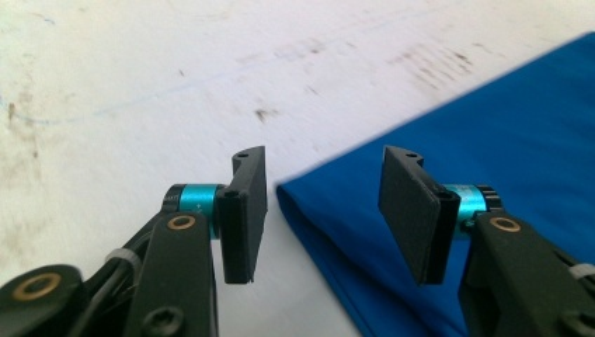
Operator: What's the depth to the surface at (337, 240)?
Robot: Maybe 5.6 inches.
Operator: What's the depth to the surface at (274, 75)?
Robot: Maybe 8.0 inches.
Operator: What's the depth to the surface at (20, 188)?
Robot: Maybe 5.3 inches.
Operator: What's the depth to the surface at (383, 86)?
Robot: Maybe 8.4 inches.
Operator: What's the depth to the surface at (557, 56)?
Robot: Maybe 10.6 inches.
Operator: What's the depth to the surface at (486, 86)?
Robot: Maybe 9.1 inches.
